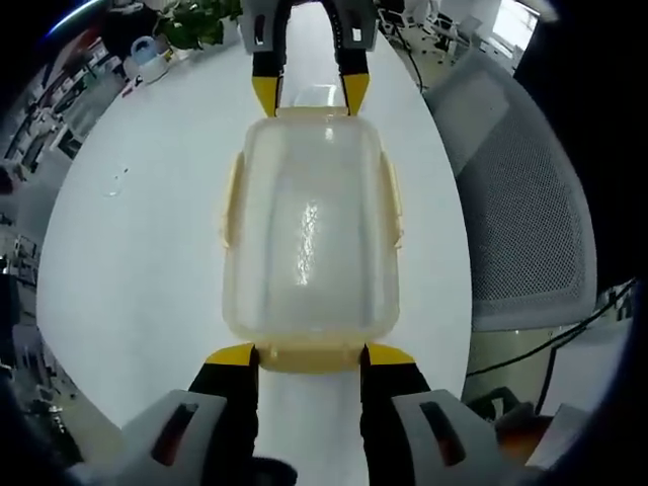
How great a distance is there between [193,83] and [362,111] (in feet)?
1.515

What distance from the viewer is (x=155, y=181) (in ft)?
0.881

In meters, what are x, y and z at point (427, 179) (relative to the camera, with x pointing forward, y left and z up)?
(0.249, -0.143, 0.087)

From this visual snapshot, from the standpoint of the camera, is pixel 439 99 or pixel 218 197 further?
pixel 439 99

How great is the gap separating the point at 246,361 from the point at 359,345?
0.062 m

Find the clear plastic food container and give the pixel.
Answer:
[309,223]

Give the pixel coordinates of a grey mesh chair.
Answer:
(527, 223)

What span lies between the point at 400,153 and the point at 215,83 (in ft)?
1.473

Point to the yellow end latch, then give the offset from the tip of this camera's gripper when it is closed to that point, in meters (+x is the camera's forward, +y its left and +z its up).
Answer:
(309, 360), offset (-0.016, 0.003, -0.014)

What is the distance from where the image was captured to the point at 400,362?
86mm

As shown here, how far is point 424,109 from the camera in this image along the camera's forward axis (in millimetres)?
299

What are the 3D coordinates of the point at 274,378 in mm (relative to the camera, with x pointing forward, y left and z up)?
(186, 46, -136)

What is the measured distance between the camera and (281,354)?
10.8 cm

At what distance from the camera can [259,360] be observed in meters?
0.104

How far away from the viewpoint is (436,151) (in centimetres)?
26.5

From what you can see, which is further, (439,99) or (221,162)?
(439,99)

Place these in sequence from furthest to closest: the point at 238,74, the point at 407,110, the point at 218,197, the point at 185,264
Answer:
the point at 238,74
the point at 407,110
the point at 218,197
the point at 185,264

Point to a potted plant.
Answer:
[197,15]

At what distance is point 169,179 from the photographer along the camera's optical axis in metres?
0.267

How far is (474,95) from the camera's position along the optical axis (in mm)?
227

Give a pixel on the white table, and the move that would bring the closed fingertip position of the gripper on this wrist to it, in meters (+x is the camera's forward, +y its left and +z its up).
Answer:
(142, 253), offset (0.108, 0.254, 0.039)

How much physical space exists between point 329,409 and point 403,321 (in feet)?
0.397

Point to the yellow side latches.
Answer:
(231, 197)
